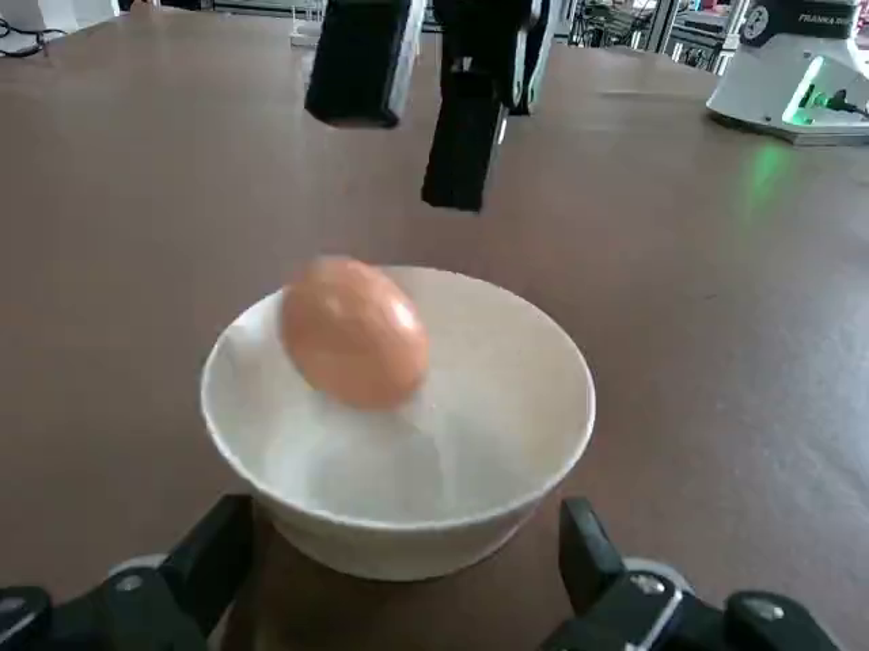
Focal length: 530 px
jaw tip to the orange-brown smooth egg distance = 2.2 inches
